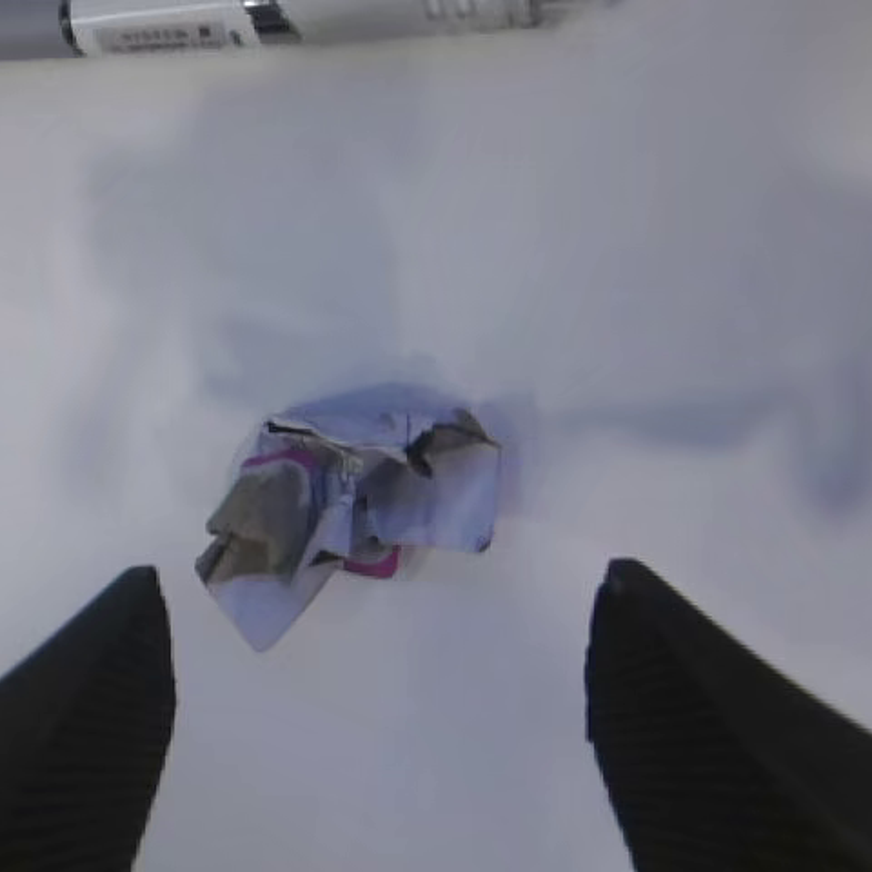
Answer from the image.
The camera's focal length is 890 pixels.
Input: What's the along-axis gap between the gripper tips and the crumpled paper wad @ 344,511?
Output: 3.4cm
